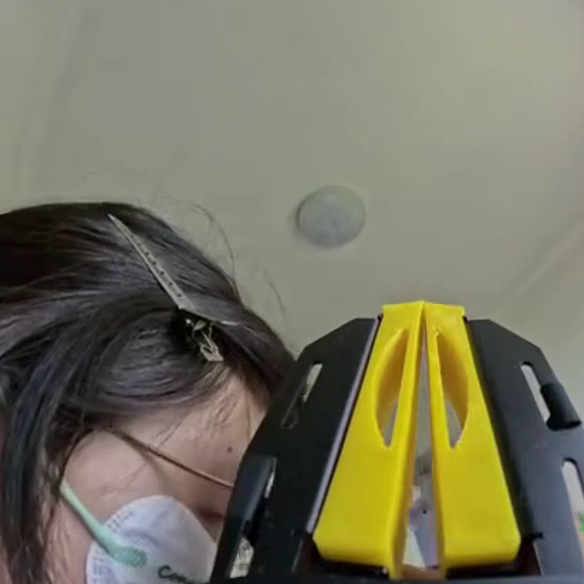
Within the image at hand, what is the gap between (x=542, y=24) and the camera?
207.4 cm

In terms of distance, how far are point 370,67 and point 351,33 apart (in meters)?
0.258

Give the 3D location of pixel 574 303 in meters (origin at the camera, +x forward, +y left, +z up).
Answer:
(3.275, -2.737, -0.084)

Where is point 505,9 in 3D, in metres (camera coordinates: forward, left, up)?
(2.037, -1.235, 1.917)

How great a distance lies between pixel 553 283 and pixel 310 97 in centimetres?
304.8

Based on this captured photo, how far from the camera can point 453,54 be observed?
7.505 feet

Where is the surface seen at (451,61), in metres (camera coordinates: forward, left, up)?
(2.319, -0.955, 1.569)

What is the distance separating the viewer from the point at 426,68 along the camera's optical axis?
7.753 ft

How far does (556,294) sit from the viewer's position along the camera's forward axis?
3.507m

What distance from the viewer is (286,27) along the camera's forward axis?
2176 mm

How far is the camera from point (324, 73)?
7.820 feet

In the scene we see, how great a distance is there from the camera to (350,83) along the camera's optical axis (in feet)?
7.972

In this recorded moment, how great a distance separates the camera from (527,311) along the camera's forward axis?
148.94 inches

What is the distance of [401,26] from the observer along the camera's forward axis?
217.6 centimetres
